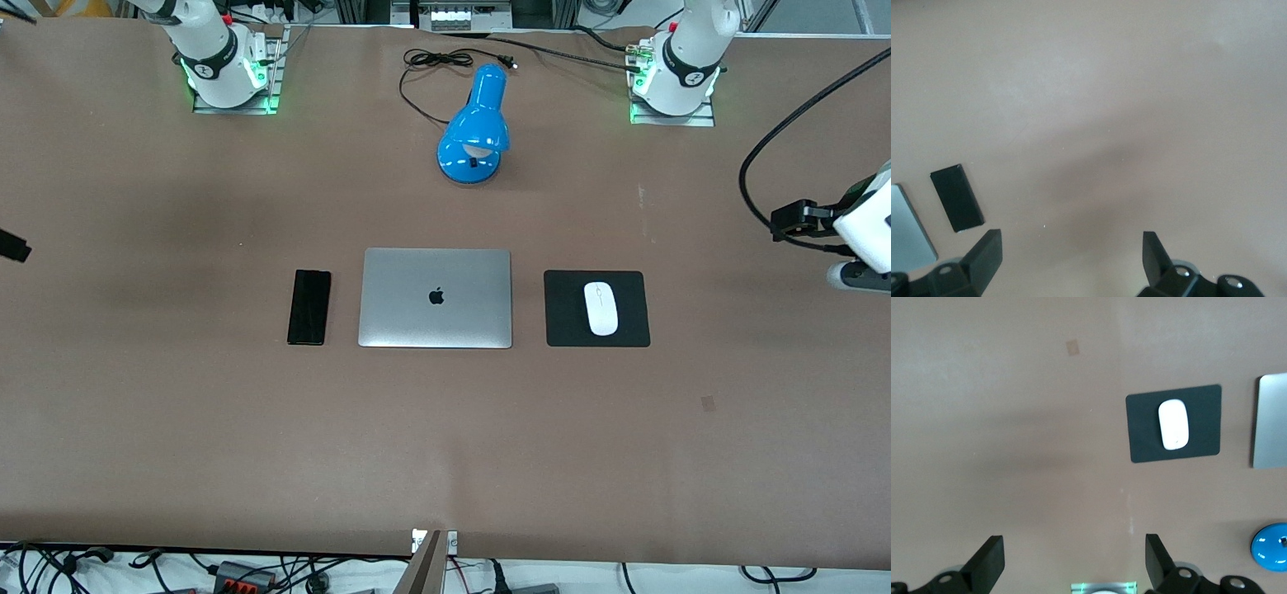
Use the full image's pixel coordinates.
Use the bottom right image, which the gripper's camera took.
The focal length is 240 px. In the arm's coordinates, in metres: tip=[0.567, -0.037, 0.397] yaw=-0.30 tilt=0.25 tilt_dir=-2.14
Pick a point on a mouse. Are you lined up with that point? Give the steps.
Mouse: at (1174, 424)
Going straight down, the gripper lands at: (1097, 417)
Gap right in the picture ≈ 0.171 m
Gap up in the picture ≈ -0.014 m
Picture right, in the arm's axes = (cos(yaw), sin(yaw)) = (cos(-0.30), sin(-0.30)) = (0.955, -0.296)
Picture up, in the arm's axes = (-sin(yaw), cos(yaw)) = (0.296, 0.955)
Move = gap right × picture right + gap up × picture up = 0.171 × (0.955, -0.296) + (-0.014) × (0.296, 0.955) = (0.159, -0.064) m
Target = tip + move = (0.567, -0.037) + (0.159, -0.064) = (0.726, -0.101) m
Distance to move = √(0.159² + (-0.064)²) = 0.171 m
Lined up (within 0.02 m)? 0.171 ≥ 0.02, so no
